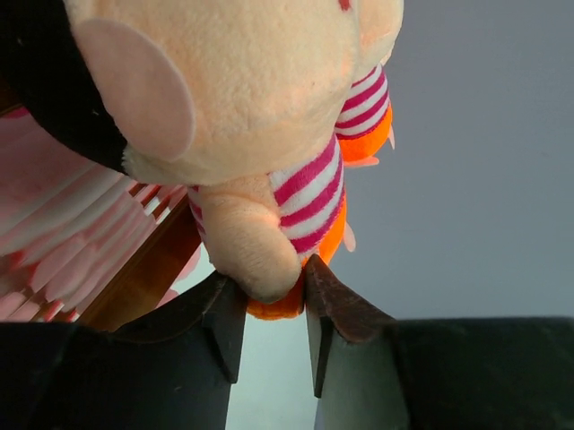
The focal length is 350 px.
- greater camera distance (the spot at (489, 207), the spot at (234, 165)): The spot at (489, 207)
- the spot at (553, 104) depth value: 13 inches
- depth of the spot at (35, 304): 7 inches
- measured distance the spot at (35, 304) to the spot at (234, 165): 6 inches
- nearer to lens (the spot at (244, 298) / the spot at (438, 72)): The spot at (244, 298)
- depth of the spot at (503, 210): 19 inches
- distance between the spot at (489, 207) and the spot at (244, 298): 18 inches
